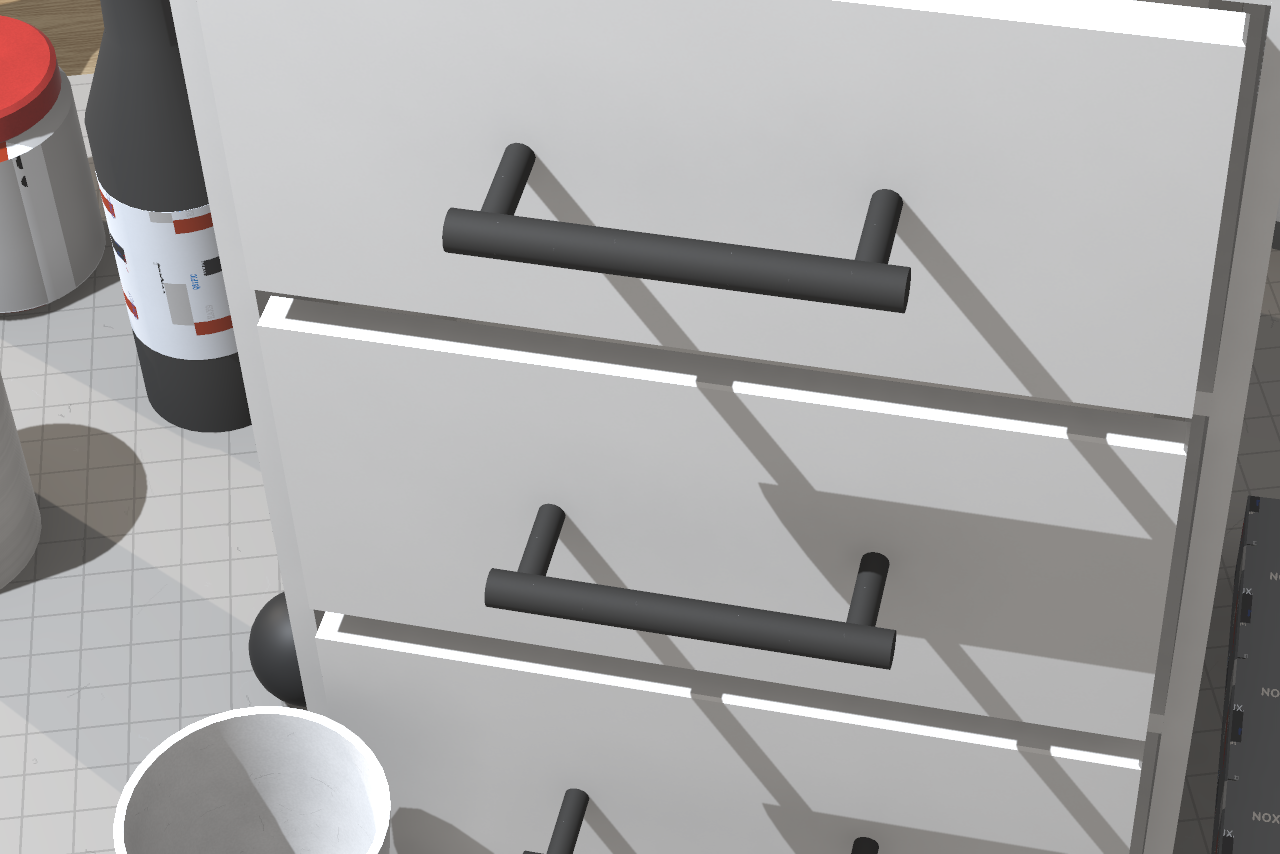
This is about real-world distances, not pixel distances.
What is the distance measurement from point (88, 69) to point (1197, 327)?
1728mm

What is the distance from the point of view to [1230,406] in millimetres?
736

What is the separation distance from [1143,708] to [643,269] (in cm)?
22.4

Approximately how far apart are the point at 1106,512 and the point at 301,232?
224 mm

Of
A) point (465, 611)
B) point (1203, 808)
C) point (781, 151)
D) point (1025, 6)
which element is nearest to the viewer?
point (1025, 6)

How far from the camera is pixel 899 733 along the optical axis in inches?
33.28

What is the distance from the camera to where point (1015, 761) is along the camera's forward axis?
0.84 m

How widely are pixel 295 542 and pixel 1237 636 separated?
0.33m

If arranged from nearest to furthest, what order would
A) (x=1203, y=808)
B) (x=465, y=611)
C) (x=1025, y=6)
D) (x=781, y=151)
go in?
1. (x=1025, y=6)
2. (x=781, y=151)
3. (x=465, y=611)
4. (x=1203, y=808)

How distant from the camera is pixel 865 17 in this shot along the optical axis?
659mm

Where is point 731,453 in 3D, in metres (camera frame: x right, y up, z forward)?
(0.025, -0.007, 0.775)

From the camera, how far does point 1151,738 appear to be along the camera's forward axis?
0.99m

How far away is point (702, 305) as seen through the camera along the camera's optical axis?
73.8cm

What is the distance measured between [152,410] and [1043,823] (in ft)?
1.42

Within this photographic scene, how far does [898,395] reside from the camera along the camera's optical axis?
75.3 cm

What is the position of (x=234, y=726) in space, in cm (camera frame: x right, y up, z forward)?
(-12.5, -9.2, 88.7)

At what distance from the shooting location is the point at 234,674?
3.400ft

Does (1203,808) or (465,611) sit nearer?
(465,611)

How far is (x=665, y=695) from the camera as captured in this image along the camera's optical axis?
858 millimetres

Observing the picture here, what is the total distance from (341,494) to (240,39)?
0.16m

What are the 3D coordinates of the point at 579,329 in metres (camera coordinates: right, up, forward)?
(-0.016, 0.026, 0.755)

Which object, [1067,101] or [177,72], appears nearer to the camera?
[1067,101]
